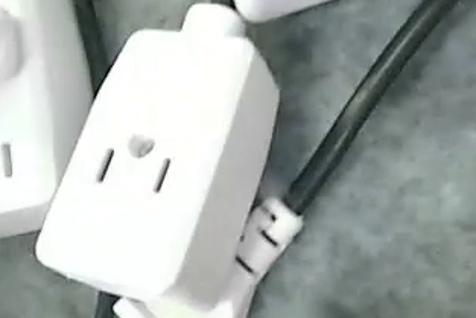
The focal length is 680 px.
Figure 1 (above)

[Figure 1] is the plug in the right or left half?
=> Left
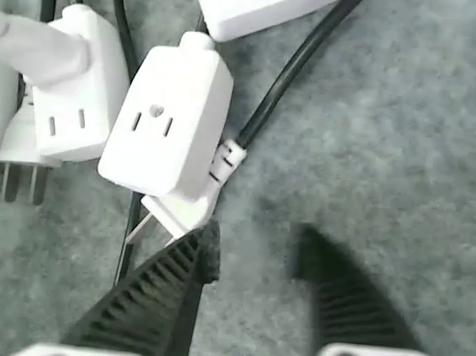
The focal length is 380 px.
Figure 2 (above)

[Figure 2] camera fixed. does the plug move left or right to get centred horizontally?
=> Right
